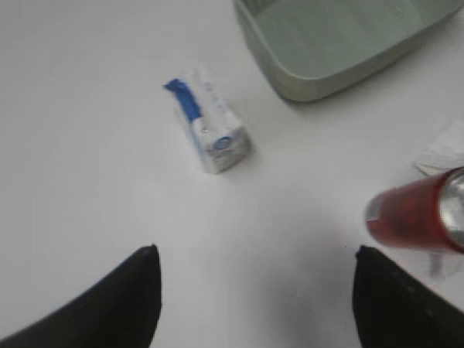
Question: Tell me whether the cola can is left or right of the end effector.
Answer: right

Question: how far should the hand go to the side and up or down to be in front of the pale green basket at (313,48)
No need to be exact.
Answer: right by 64 millimetres, then up by 57 millimetres

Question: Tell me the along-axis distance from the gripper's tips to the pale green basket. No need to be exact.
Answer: approximately 332 millimetres

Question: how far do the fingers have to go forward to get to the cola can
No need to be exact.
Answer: approximately 112 millimetres

